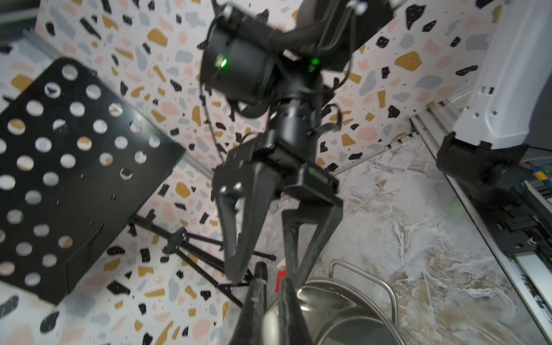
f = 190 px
camera-to-surface at (130, 68) distance: 62 centimeters
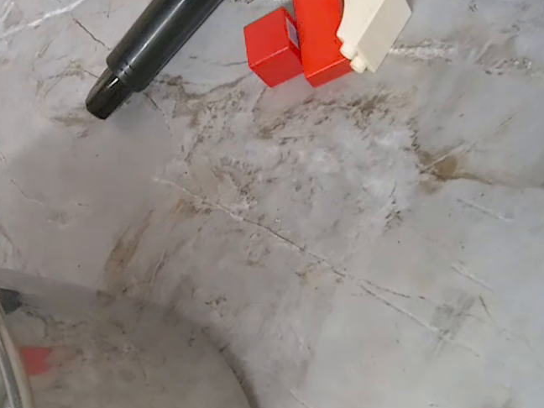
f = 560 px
camera-to-surface at (491, 107) distance: 30 centimeters
